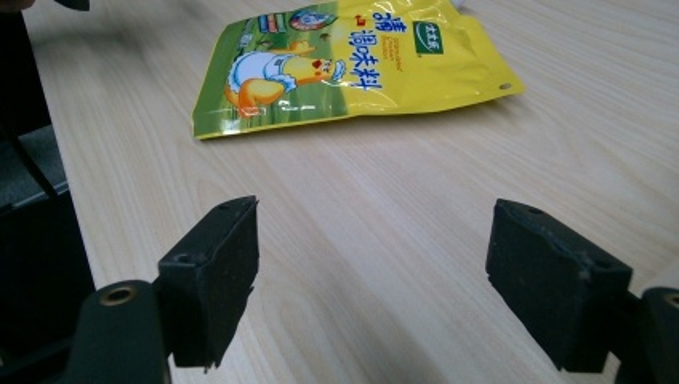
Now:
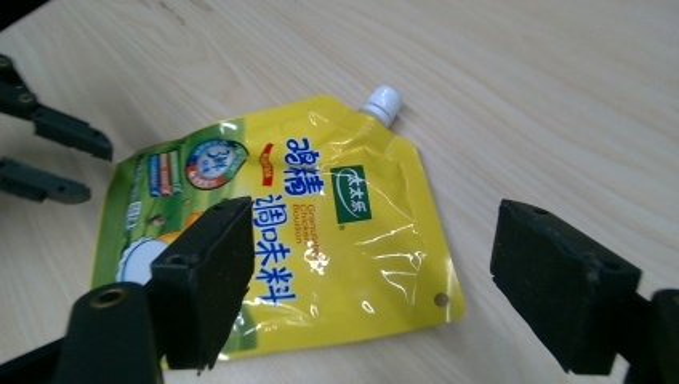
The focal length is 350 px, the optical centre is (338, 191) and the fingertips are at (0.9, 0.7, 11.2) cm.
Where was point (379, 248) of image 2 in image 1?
[449, 70]
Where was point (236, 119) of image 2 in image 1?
[330, 2]
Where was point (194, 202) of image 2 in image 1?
[297, 37]
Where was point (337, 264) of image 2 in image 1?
[414, 75]
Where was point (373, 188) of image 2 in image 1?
[446, 36]
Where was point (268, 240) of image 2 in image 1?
[361, 53]
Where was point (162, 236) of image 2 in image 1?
[270, 50]
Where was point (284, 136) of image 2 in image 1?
[371, 10]
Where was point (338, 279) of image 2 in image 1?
[415, 83]
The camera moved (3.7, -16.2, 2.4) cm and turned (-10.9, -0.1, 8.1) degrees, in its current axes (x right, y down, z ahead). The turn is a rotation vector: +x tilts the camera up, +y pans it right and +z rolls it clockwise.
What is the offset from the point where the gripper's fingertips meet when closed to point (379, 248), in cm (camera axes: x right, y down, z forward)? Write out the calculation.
Same point in image 1: (449, 70)
Lens distortion: small
With the camera's turn undone = (449, 70) rotated by (10.9, 0.1, -8.1) degrees = (435, -27)
Parallax in y = -27 - 248 = -275 px
Pixels from centre = -27 - 191 = -218 px
Depth = (focal length * move down - pixels from centre * move ahead) / parallax = (350 * (-16.2) - (-218) * 2.4) / (-275) = (-5670 - (-523.2)) / (-275) = -5146.8 / (-275) = 18.7 cm
Right of the camera = (x - centre x) * depth / focal length = (379 - 338) * 18.7 / 350 = 2.2 cm
Down from the camera = (y - centre y) * depth / focal length = (248 - 191) * 18.7 / 350 = 3.0 cm
From the fingertips = (right, down, depth) - fingertips = (2.2, 3.0, 18.7) - (0.9, 0.7, 11.2) = (1.3, 2.3, 7.5) cm
Would closing now pinch that exact spot? no
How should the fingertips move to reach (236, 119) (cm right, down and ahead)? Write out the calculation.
Same point in image 1: (330, 2)
Lens distortion: small
With the camera's turn undone = (330, 2) rotated by (10.9, 0.1, -8.1) degrees = (294, -91)
Parallax in y = -91 - 119 = -210 px
Pixels from centre = -91 - 191 = -282 px
Depth = (focal length * move down - pixels from centre * move ahead) / parallax = (350 * (-16.2) - (-282) * 2.4) / (-210) = (-5670 - (-676.8)) / (-210) = -4993.2 / (-210) = 23.8 cm
Right of the camera = (x - centre x) * depth / focal length = (236 - 338) * 23.8 / 350 = -6.9 cm
Down from the camera = (y - centre y) * depth / focal length = (119 - 191) * 23.8 / 350 = -4.9 cm
From the fingertips = (right, down, depth) - fingertips = (-6.9, -4.9, 23.8) - (0.9, 0.7, 11.2) = (-7.8, -5.6, 12.6) cm
Would closing now pinch that exact spot? no
